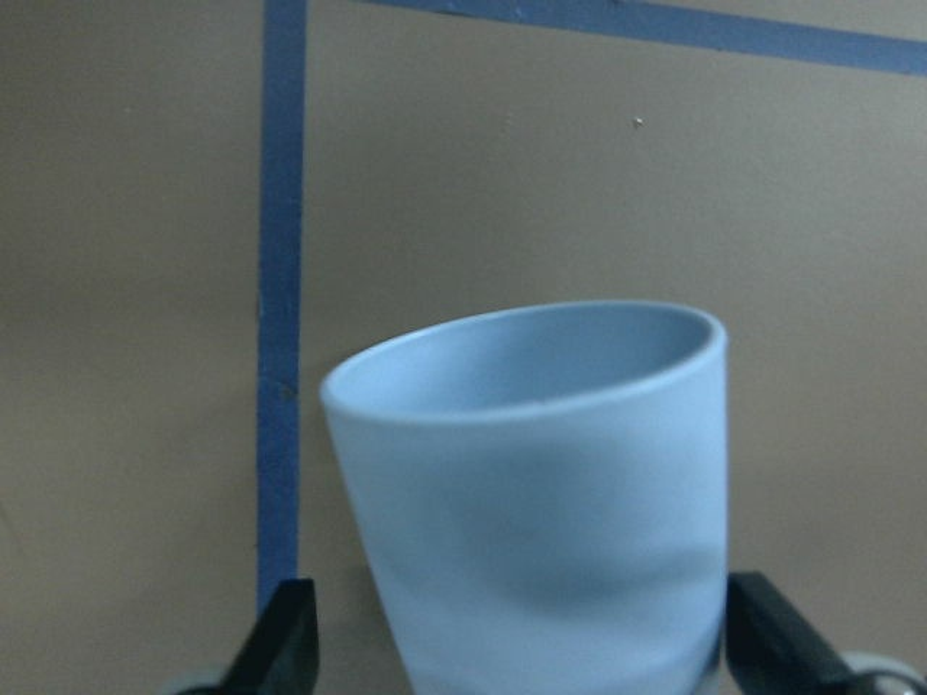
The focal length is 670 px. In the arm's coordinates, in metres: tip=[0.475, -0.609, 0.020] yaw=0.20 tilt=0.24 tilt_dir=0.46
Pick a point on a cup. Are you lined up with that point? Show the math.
Cup: at (532, 452)
Going straight down, the gripper lands at: (516, 591)
Gap right in the image ≈ -0.002 m
Gap up in the image ≈ 0.038 m
Image right, in the arm's axes = (cos(yaw), sin(yaw)) = (cos(0.20), sin(0.20)) = (0.980, 0.199)
Image up, in the arm's axes = (-sin(yaw), cos(yaw)) = (-0.199, 0.980)
Move = gap right × image right + gap up × image up = -0.002 × (0.980, 0.199) + 0.038 × (-0.199, 0.980) = (-0.010, 0.037) m
Goal = tip + move = (0.475, -0.609) + (-0.010, 0.037) = (0.465, -0.572) m
Distance to move = √((-0.010)² + 0.037²) = 0.038 m
Lined up (within 0.02 m)? 0.038 ≥ 0.02, so no
